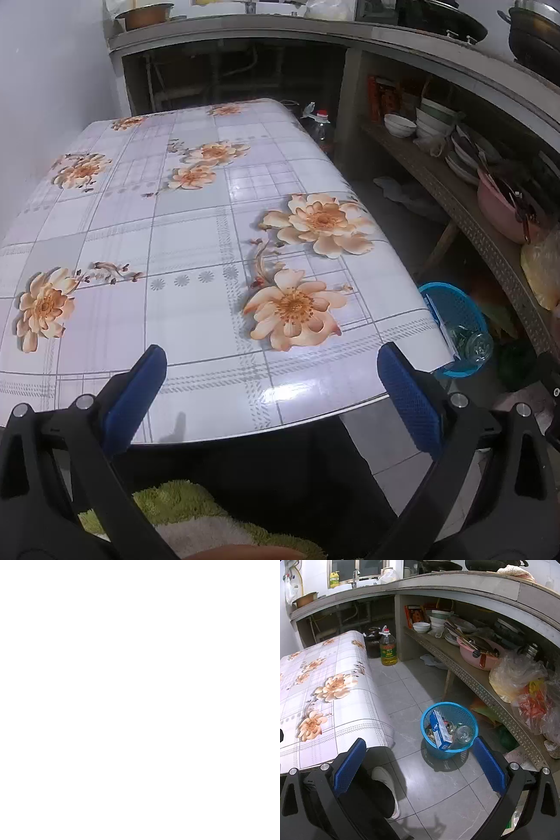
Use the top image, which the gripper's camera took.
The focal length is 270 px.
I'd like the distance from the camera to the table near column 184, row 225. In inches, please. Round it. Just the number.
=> 11
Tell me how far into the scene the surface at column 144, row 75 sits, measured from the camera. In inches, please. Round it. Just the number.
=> 38
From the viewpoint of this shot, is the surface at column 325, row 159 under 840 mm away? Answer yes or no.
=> yes
